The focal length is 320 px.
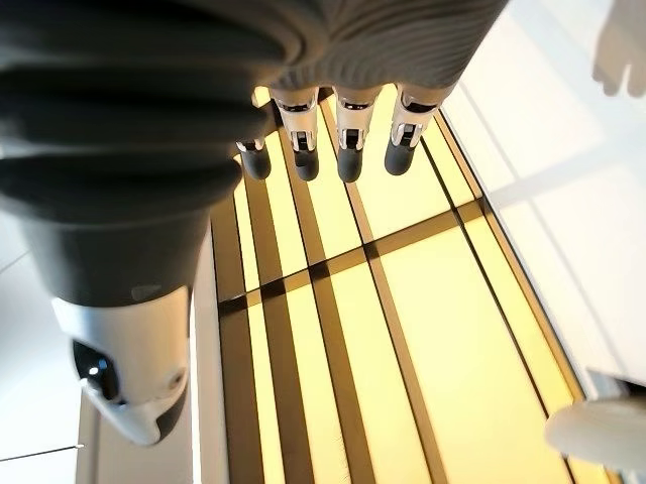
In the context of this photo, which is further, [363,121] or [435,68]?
[363,121]

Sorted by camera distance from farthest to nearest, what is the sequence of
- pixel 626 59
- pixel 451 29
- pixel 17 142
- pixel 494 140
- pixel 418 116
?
pixel 494 140 > pixel 626 59 > pixel 418 116 > pixel 451 29 > pixel 17 142

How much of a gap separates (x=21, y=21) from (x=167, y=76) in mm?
19

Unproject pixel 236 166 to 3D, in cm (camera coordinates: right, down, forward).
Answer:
(-1.5, -1.9, 6.7)

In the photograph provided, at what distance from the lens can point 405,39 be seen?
7.2cm

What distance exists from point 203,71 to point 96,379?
6.4 centimetres

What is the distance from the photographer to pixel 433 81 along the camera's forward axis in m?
0.09

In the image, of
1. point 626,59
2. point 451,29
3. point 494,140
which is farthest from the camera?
point 494,140

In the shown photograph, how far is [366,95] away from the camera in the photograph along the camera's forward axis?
0.333 ft

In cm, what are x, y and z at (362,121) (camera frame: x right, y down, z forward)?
(2.4, -5.8, 13.6)

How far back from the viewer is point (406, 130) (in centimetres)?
13.4

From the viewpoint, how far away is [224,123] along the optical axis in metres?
0.06

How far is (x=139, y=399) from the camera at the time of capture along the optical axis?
7.1cm

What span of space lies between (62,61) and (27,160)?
0.02 m

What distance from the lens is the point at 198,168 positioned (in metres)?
0.06

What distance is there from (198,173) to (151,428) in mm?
62

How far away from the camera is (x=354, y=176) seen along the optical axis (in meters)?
0.18

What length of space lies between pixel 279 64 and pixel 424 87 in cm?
5.0

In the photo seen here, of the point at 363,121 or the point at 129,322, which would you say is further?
the point at 363,121

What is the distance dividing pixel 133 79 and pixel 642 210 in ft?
0.97

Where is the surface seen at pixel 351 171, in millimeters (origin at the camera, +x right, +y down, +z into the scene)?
(24, -47, 176)

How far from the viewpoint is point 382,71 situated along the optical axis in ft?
0.27

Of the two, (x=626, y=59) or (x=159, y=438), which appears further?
(x=626, y=59)
